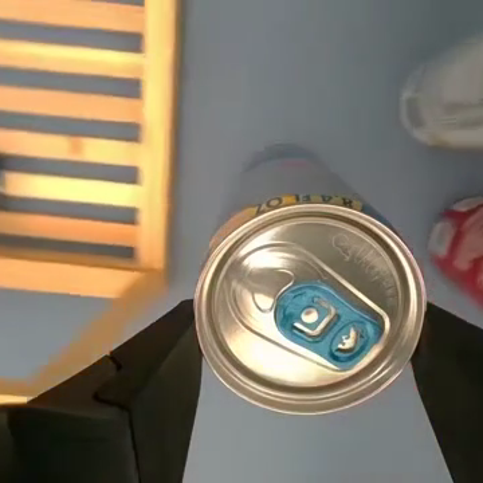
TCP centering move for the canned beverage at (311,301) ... Right: 0.0 centimetres; up: 1.0 centimetres
